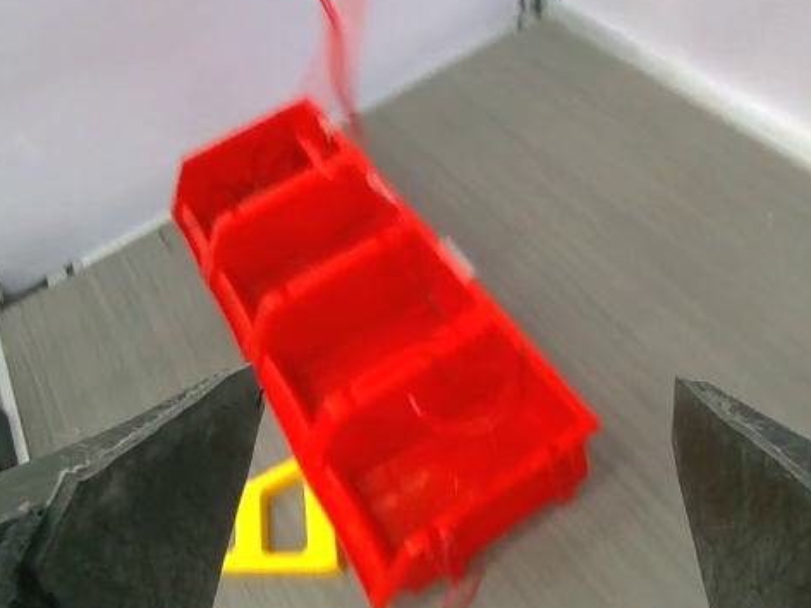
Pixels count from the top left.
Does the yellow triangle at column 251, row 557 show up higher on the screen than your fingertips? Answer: No.
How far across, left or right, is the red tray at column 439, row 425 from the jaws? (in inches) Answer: It's 1.0 in to the left.
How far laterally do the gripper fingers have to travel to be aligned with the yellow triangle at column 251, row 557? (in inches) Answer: About 6.1 in to the left.
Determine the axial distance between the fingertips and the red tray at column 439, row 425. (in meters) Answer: Approximately 0.208 m.
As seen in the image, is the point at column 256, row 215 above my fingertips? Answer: Yes.
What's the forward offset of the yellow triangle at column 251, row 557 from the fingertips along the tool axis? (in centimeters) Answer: That'd be 11.2 cm.
